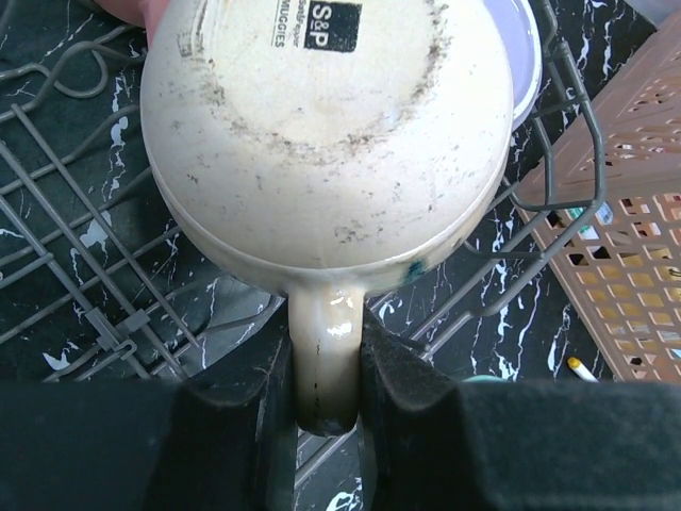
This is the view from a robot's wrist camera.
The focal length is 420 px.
Which one is closer up, the upturned cream ceramic mug at (320, 139) or point (537, 229)? the upturned cream ceramic mug at (320, 139)
Which one is closer up, point (148, 91) or point (60, 166)? point (148, 91)
Which one is closer up, point (385, 356) or point (45, 120)? point (385, 356)
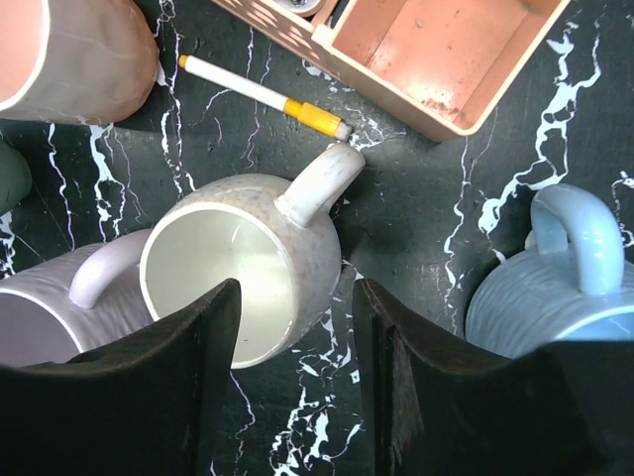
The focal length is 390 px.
Which one is closer up, point (592, 434) or the lilac cup at (59, 307)? point (592, 434)
Which one is closer up, point (83, 278) or point (247, 260)? point (83, 278)
Which one is closer up, point (362, 16) or point (525, 110)? point (362, 16)
